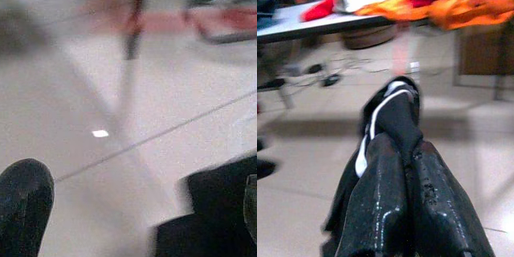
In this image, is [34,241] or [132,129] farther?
[132,129]

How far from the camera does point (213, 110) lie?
0.967 metres

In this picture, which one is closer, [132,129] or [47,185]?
[47,185]

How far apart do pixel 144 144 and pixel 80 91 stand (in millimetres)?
234

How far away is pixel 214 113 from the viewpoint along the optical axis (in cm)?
96.2

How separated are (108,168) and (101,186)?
0.174ft

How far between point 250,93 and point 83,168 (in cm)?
56.9

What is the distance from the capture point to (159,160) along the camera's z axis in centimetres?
85.8

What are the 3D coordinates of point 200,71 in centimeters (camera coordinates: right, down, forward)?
(22.3, -17.5, 104.3)

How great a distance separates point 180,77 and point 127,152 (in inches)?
12.24

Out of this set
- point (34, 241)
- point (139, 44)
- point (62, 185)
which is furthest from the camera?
point (139, 44)

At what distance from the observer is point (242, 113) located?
0.979 metres

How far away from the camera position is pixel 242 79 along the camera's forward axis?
3.465 ft

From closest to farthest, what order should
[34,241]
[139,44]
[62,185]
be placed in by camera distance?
[34,241], [62,185], [139,44]

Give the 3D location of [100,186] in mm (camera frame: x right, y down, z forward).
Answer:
(-69, 142, 795)

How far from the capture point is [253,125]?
96.1 cm

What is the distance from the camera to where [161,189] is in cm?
81.7

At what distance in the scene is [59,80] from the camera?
0.939 m

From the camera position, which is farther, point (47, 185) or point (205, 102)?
point (205, 102)

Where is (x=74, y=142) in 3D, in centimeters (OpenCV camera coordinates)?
(-13.7, 3.7, 84.7)

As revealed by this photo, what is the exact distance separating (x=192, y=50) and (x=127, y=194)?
0.546m

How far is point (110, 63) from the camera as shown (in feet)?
3.289
